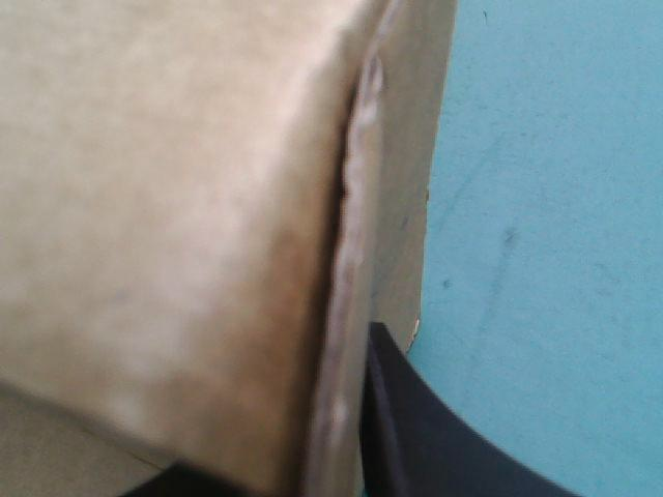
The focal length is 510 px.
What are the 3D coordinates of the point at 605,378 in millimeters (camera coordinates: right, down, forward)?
(111, 62, 208)

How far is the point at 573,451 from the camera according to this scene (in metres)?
0.20

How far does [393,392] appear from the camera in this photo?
0.09 m

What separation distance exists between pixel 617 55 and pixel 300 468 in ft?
0.96

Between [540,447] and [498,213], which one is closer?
[540,447]

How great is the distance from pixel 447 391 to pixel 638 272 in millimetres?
99

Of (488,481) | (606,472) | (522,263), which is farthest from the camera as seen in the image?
(522,263)

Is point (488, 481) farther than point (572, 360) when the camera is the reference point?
No

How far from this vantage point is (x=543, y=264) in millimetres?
232

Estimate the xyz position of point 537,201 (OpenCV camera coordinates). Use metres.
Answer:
(0.099, -0.011, 0.247)

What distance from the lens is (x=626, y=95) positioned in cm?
26.6

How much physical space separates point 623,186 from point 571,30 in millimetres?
102

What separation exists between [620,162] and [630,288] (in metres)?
0.07

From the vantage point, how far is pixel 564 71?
0.28 m

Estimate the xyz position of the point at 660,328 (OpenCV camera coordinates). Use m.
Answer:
(0.136, 0.043, 0.213)

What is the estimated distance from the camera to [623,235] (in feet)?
0.77

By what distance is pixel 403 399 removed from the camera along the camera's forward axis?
85 mm

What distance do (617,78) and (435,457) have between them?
268 mm

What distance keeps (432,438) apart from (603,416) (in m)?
0.16

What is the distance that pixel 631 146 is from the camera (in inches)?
9.96

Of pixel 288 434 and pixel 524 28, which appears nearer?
pixel 288 434

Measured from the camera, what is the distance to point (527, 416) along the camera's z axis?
8.08 inches

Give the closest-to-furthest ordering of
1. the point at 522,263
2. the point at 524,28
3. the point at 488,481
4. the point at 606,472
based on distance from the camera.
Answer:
1. the point at 488,481
2. the point at 606,472
3. the point at 522,263
4. the point at 524,28
